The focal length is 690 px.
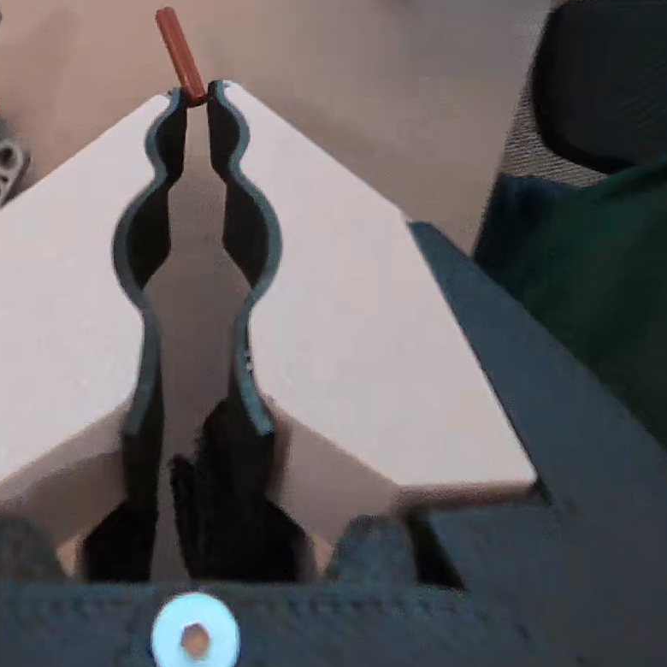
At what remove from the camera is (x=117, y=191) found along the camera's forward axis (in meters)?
0.095

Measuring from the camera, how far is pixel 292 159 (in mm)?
106

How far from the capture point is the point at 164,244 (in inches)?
4.16

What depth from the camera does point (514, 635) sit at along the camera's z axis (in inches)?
2.36

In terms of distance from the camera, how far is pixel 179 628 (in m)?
0.057

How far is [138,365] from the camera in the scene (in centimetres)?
7.5

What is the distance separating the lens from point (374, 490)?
0.071 meters
